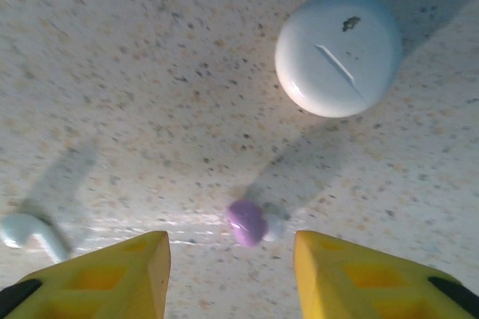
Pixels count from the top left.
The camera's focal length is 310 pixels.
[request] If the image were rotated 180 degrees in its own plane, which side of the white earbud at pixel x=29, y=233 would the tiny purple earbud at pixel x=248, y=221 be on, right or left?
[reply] Left
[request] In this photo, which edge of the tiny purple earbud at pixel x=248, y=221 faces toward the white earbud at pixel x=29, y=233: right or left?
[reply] Left
